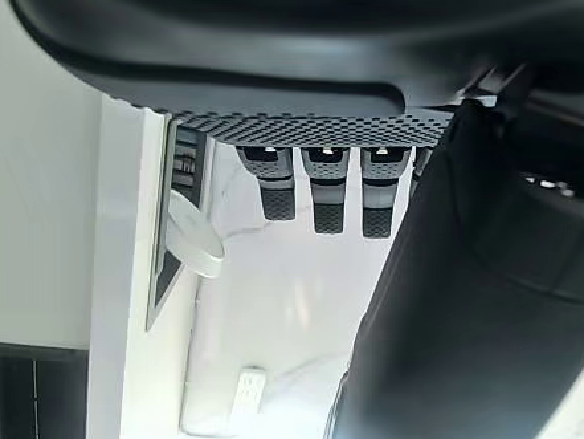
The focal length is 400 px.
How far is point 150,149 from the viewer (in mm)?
437

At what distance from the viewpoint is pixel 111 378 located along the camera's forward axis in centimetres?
50.5

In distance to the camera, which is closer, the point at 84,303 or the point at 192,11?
the point at 192,11

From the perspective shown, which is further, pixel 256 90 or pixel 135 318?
pixel 135 318

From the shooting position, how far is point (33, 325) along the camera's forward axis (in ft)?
1.701

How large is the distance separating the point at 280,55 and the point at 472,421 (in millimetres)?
67

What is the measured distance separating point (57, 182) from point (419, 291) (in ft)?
1.606

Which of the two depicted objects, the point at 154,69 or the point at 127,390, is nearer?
the point at 154,69

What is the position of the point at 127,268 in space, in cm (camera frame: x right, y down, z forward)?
(-17.5, 5.3, 46.5)

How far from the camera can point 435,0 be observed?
0.046 meters

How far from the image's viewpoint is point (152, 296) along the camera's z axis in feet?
1.787

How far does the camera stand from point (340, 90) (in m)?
0.062

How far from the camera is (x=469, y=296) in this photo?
0.186ft

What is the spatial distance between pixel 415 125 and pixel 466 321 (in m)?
0.051

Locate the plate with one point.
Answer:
[192, 239]

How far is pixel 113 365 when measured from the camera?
1.637 feet

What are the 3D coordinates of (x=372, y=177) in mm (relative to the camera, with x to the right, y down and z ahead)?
(33, -17, 163)

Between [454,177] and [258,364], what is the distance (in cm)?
113.7
